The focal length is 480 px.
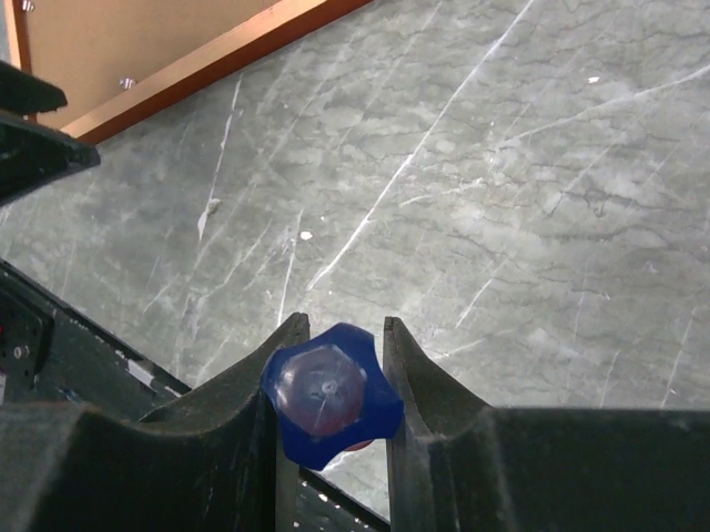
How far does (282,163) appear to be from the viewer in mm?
301

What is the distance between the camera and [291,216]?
298 millimetres

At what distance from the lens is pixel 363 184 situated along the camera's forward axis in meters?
0.27

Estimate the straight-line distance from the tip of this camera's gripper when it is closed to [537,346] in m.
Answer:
0.12

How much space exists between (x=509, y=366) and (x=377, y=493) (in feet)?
0.36

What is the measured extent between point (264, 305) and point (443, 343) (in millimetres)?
120

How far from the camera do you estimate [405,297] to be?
0.859ft

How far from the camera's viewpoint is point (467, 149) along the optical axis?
0.799 feet

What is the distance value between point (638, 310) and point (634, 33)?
12.2cm

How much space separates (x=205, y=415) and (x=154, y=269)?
315 mm

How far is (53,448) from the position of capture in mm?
33

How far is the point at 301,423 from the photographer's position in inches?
3.39

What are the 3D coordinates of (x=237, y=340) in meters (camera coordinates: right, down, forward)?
(-0.078, 0.050, 0.322)

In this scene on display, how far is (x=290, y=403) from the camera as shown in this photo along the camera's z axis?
0.09 m

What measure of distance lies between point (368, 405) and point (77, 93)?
0.41 metres

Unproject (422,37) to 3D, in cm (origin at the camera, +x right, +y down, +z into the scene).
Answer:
(3.6, -12.2, 25.4)

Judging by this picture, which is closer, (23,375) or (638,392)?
(638,392)

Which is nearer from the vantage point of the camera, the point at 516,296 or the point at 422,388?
the point at 422,388

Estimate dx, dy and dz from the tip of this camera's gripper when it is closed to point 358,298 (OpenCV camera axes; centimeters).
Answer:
(0.5, 0.1, 12.7)

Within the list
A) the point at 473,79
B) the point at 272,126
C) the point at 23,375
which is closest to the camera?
the point at 473,79

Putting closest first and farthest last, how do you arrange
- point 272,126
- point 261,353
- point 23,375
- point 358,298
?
point 261,353, point 358,298, point 272,126, point 23,375

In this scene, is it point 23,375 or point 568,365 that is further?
point 23,375

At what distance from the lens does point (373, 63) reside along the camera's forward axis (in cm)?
26.9

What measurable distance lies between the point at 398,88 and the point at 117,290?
0.890ft

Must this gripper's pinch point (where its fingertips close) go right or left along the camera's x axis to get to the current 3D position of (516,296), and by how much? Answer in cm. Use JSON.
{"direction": "right", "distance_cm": 8.1}

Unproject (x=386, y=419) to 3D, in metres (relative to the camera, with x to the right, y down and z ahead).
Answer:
(0.006, 0.028, 0.088)

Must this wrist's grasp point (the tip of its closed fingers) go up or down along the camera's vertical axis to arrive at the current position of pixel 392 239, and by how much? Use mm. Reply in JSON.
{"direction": "up", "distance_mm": 32}
